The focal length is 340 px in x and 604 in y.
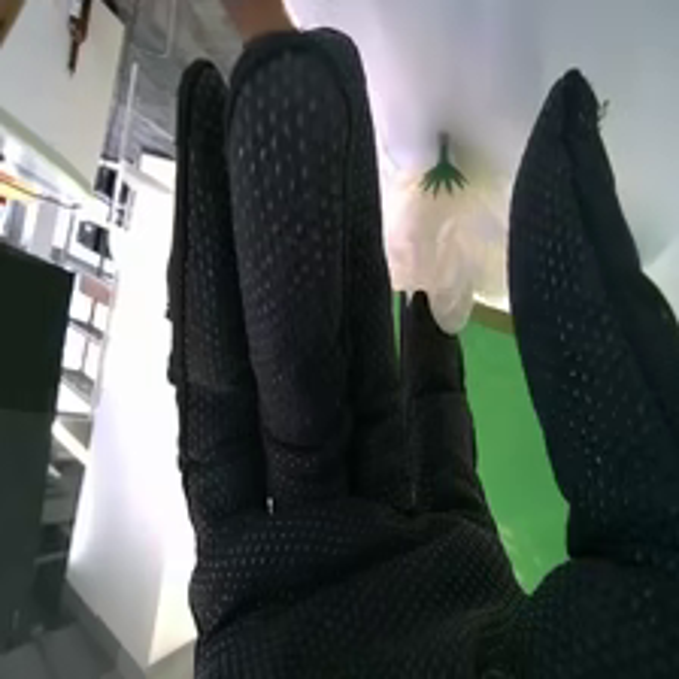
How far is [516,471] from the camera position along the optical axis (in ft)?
3.431

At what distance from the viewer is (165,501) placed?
110.96 inches

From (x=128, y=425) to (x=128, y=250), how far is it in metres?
0.895

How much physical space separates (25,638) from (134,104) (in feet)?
8.145

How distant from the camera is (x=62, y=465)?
399.6 cm

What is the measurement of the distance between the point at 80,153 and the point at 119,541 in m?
1.962

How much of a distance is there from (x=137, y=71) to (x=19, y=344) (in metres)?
1.941

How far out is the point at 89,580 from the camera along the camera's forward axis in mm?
2950

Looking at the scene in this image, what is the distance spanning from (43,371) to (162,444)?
2.510 meters

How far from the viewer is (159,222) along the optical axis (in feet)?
10.006

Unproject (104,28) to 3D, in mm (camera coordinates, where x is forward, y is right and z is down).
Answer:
(1819, -1278, -931)

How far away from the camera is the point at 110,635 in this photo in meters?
2.876

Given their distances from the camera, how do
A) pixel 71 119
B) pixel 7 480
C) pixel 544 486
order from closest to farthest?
pixel 7 480 → pixel 544 486 → pixel 71 119

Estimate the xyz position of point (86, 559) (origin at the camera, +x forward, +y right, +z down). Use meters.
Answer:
(2.980, -2.254, 1.097)

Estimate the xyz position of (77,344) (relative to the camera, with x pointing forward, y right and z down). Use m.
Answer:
(4.092, -3.205, 0.045)

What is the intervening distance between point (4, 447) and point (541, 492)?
49.55 inches

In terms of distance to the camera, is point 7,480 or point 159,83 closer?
point 7,480

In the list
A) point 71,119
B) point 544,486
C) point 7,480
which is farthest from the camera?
point 71,119

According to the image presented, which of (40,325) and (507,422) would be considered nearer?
(40,325)

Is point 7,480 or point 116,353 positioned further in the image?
point 116,353

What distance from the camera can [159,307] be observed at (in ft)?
9.856

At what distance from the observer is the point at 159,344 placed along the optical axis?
2973 millimetres

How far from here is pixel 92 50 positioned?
5.841 feet
